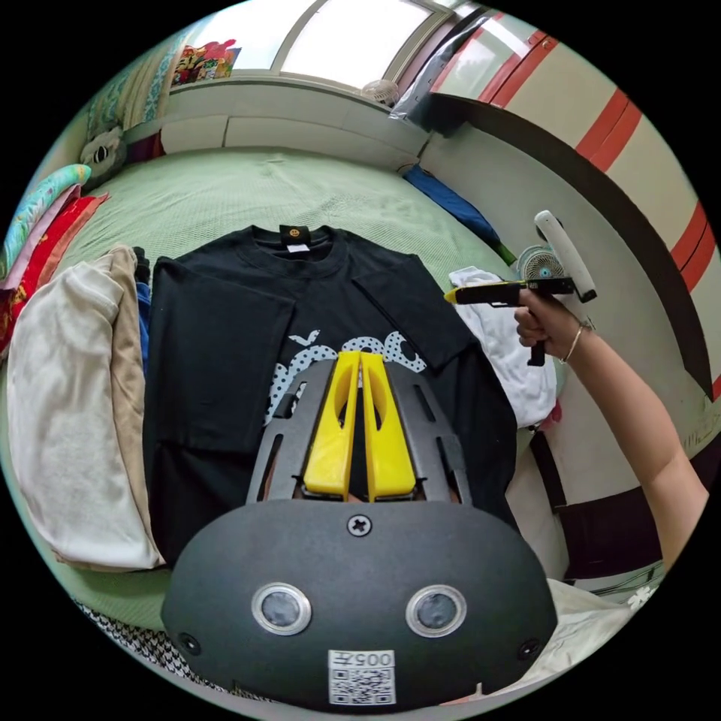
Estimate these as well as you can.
1. Tell me the distance from the viewpoint to the surface at x=227, y=260. Write numbers in words.
twenty-eight centimetres
2. how far is it the surface at x=227, y=260 to the surface at x=303, y=345
Write numbers in words.
twenty centimetres
3. what's the real distance the surface at x=218, y=299 to the surface at x=249, y=389
Write numbers in words.
fourteen centimetres
4. Depth check: is the surface at x=303, y=345 in front of the surface at x=218, y=348 from the camera's point of view? (yes/no)
no
5. How far back from the lens is the surface at x=204, y=235? Write numbers in words.
twenty-nine centimetres
6. Could you check which is nearer to the camera, the surface at x=300, y=434 or the surface at x=218, y=299?
the surface at x=300, y=434
7. How far off is the surface at x=249, y=389 from whoever took this picture? Write numbers in words.
twenty-two centimetres
8. what's the real distance the surface at x=204, y=235 to the surface at x=218, y=348
Write numbers in words.
twenty-seven centimetres
